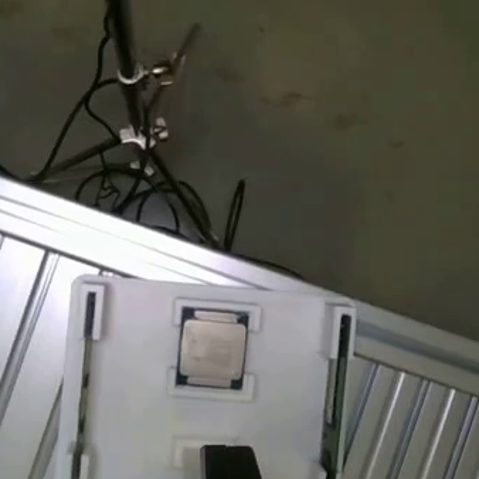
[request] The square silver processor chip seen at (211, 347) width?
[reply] I'd say 4.2 cm.
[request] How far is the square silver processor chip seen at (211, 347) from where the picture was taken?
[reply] The camera is 37.1 cm from the square silver processor chip seen at (211, 347).
